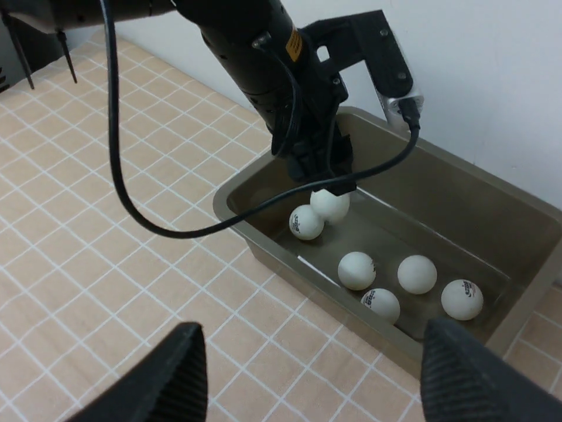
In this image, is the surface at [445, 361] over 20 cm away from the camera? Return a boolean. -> False
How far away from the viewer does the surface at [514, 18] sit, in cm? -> ~45 cm
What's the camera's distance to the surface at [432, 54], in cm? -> ~52 cm
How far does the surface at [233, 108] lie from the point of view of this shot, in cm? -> ~79 cm
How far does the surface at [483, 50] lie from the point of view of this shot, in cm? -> ~48 cm
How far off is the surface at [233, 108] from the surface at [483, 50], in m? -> ~0.40 m
